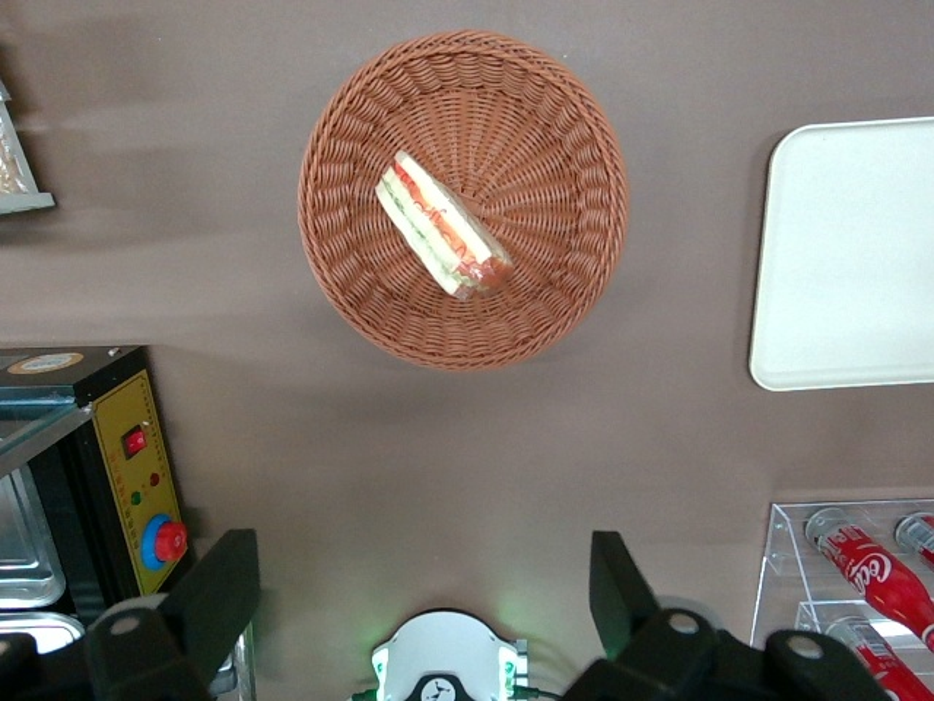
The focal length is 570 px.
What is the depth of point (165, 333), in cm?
60.0
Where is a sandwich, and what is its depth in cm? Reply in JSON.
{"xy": [437, 227], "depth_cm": 46.5}
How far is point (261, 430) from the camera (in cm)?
63.6
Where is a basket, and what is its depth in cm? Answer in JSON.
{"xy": [555, 291], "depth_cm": 55.4}
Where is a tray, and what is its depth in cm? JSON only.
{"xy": [853, 247], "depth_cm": 56.1}
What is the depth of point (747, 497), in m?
0.66
